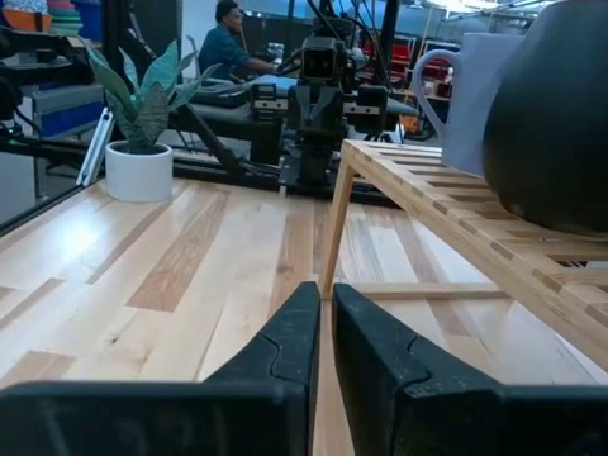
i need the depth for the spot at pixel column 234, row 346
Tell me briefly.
Depth: 36.7 centimetres.
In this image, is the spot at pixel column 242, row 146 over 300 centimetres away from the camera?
No
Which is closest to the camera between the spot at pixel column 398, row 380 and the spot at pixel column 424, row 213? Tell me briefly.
The spot at pixel column 398, row 380 is in front.
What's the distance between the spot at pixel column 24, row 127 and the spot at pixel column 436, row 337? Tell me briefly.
Around 93.3 centimetres.
